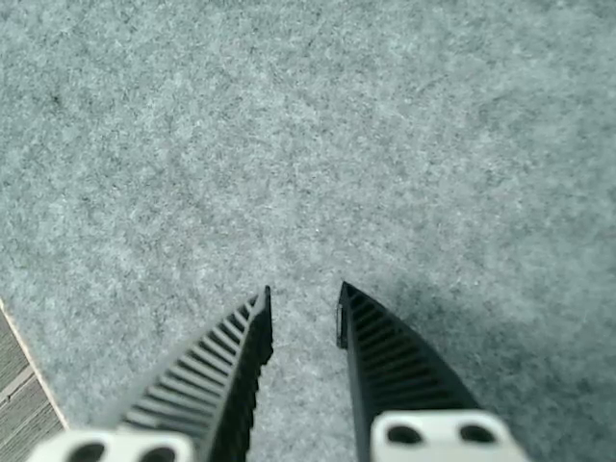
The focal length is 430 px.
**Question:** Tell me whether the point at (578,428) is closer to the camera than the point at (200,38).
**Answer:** yep

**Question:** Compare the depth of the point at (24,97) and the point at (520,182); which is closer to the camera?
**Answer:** the point at (520,182)

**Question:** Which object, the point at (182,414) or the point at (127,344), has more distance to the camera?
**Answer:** the point at (127,344)

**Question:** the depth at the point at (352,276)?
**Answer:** 15.1 centimeters

